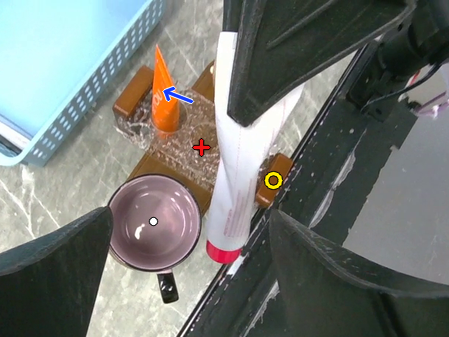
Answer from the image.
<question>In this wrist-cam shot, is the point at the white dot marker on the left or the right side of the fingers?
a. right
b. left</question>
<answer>b</answer>
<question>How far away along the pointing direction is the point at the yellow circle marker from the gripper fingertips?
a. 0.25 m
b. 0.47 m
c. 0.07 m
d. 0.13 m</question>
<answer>d</answer>
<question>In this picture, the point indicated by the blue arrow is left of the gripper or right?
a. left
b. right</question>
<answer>a</answer>
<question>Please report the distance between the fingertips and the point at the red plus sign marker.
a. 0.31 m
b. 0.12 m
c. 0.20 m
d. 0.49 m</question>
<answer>c</answer>
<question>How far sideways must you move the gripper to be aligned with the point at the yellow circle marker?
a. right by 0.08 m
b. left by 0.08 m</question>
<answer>a</answer>
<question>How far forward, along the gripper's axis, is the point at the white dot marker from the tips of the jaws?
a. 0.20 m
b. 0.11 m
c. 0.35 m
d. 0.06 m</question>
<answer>b</answer>
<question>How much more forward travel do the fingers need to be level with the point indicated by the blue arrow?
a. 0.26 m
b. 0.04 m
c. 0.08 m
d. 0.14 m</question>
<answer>d</answer>
